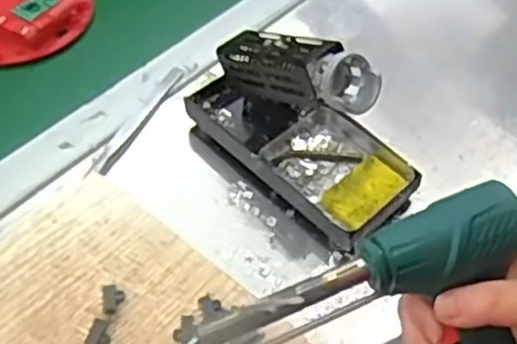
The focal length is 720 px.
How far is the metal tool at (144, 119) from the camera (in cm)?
52.7
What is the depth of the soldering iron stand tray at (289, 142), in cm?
48.1
